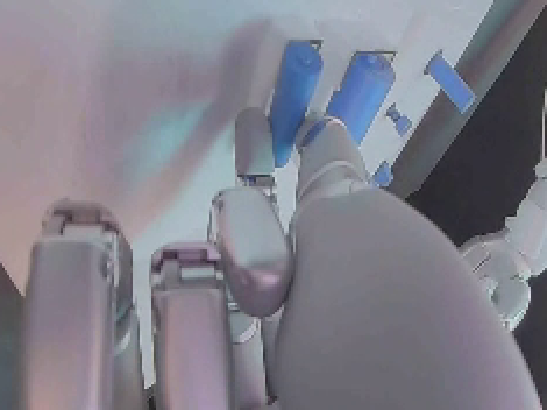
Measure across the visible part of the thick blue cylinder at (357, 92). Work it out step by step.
Physical size ≈ 2.1 cm
Endpoints: (342, 84), (381, 104)
Size in pixels = sqrt((381 - 342)^2 + (104 - 84)^2) = 44 px
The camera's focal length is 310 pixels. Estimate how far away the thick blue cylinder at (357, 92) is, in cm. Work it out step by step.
Depth = focal length * physical size / size in pixels = 310 * 2.1 / 44 = 14.8 cm
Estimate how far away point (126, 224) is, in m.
0.124
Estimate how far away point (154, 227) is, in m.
0.141
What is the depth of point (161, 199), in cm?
13.2
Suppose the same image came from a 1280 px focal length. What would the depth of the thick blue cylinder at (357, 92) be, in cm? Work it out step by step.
Depth = focal length * physical size / size in pixels = 1280 * 2.1 / 44 = 61.1 cm
